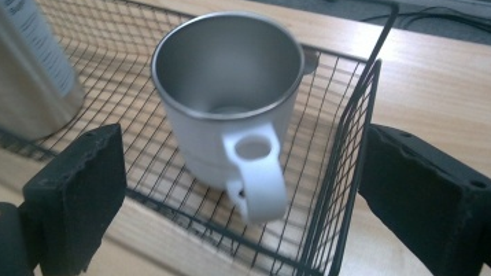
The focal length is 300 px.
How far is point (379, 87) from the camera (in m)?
0.283
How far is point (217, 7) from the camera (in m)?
0.379
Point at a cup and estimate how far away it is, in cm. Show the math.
Position in the image: (228, 58)
Endpoints: (211, 187), (234, 13)
Size in pixels = √((234 - 211)² + (187 - 13)²) = 176 px
Real size ≈ 12.1 cm
Depth = focal length × real size / size in pixels = 300 × 12.1 / 176 = 20.6 cm
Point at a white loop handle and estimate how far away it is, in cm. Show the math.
Position in the image: (255, 191)
Endpoints: (249, 131), (260, 221)
Size in pixels = √((260 - 249)² + (221 - 131)²) = 91 px
Real size ≈ 4.4 cm
Depth = focal length × real size / size in pixels = 300 × 4.4 / 91 = 14.5 cm
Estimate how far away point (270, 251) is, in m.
0.130
